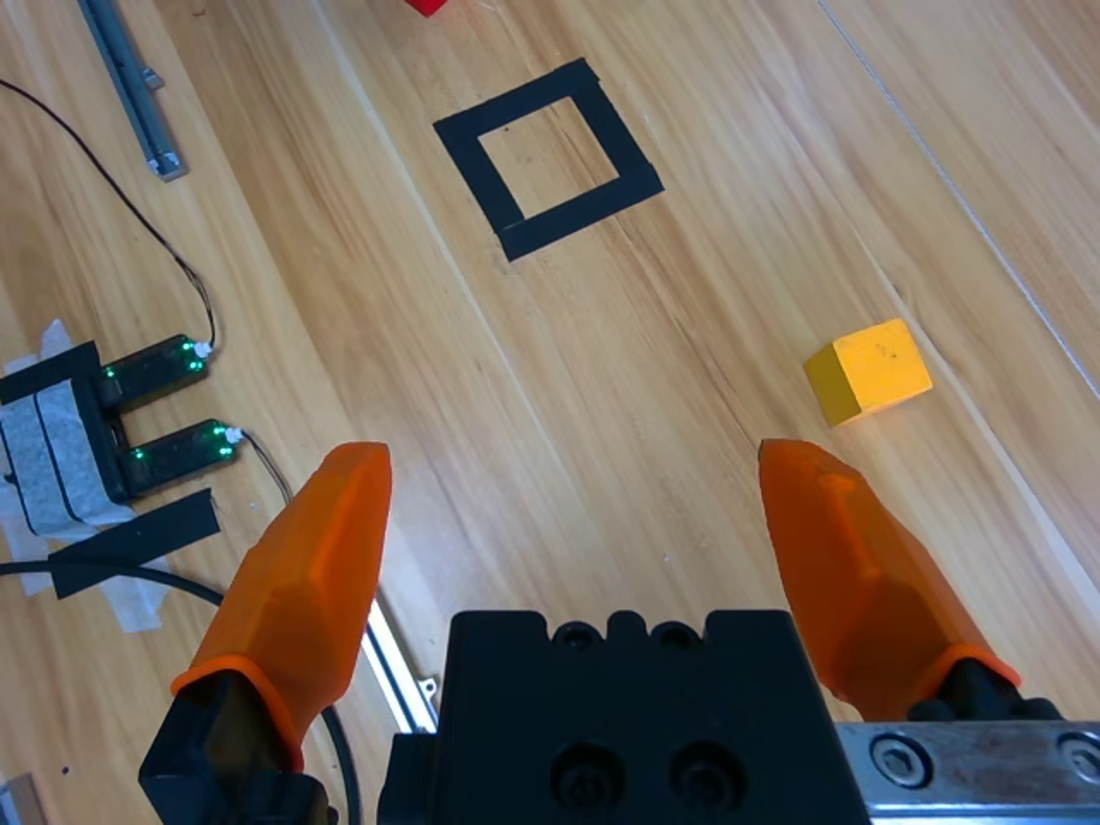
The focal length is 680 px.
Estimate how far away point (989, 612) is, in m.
0.35
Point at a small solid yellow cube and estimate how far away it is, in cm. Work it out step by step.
Position in the image: (868, 370)
Endpoints: (851, 333), (881, 408)
Size in the image = sqrt((881 - 851)^2 + (408 - 333)^2) = 81 px
Actual size ≈ 4.0 cm
Distance = focal length * actual size / size in the image = 680 * 4.0 / 81 = 33.6 cm
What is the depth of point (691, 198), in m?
0.40
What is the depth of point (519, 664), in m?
0.08
